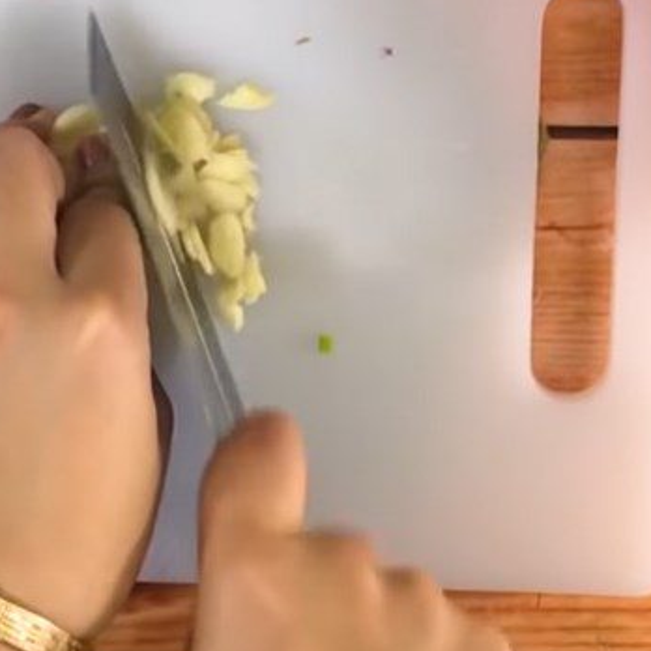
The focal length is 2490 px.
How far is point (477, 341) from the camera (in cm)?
67.9
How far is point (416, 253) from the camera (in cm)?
67.6
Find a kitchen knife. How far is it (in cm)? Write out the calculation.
Pixel: (161, 245)
Opposite edges: (90, 14), (229, 429)
Apparent size = sqrt((229 - 90)^2 + (429 - 14)^2) = 438 px
Physical size: about 11.5 cm
Distance = focal length * physical size / apparent size = 2490 * 11.5 / 438 = 65.4 cm
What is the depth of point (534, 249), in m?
0.679
